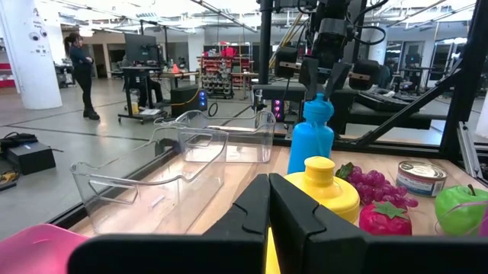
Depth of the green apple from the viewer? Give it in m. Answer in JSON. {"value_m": 0.341}
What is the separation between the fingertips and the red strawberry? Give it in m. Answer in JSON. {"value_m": 0.277}
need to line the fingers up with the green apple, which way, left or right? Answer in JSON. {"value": "right"}
